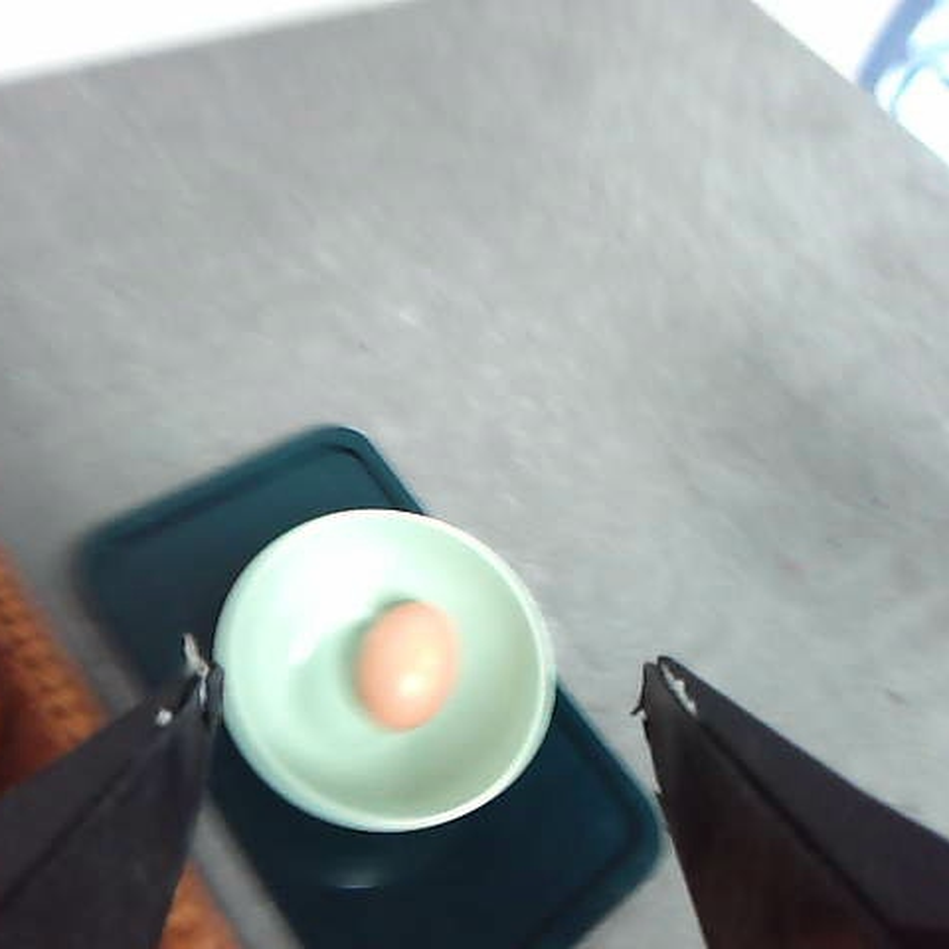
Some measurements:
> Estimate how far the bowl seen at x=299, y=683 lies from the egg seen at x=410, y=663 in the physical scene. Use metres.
0.052 m
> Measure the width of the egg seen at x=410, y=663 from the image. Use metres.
0.047 m
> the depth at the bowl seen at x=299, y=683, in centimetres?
41.0 cm
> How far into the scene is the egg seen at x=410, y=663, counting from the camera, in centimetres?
40.3 cm
